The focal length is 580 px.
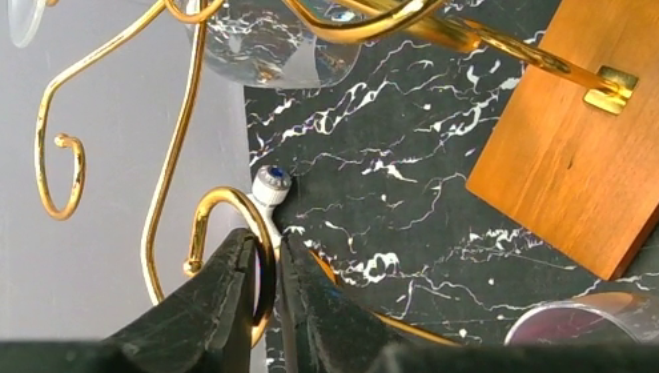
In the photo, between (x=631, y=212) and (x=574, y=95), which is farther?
(x=574, y=95)

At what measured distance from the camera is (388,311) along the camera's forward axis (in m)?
0.53

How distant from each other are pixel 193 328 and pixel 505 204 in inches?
14.84

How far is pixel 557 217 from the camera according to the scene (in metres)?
0.40

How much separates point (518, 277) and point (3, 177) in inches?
17.70

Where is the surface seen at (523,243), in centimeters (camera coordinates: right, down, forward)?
(14.2, 4.1, 43.9)

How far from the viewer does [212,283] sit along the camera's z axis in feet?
0.34

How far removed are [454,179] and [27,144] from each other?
0.39 m

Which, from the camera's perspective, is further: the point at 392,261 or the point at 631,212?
the point at 392,261

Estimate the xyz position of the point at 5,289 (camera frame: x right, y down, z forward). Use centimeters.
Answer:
(-28.5, 9.1, 48.3)

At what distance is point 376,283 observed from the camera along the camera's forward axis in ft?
1.76

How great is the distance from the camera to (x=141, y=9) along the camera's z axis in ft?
2.13

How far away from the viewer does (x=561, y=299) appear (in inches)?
16.55

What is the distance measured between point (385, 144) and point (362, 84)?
68 millimetres

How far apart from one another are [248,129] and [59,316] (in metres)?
0.30

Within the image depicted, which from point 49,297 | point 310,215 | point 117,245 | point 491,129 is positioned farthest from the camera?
point 310,215

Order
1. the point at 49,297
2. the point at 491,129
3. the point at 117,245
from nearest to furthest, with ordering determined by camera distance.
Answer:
the point at 491,129 < the point at 49,297 < the point at 117,245

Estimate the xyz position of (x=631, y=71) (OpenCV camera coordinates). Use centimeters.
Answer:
(18.8, -7.2, 37.4)

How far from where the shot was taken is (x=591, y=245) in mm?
387

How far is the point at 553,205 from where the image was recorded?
0.41 metres

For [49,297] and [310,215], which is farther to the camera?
[310,215]

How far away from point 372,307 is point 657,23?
0.32 m

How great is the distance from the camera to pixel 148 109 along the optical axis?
623mm
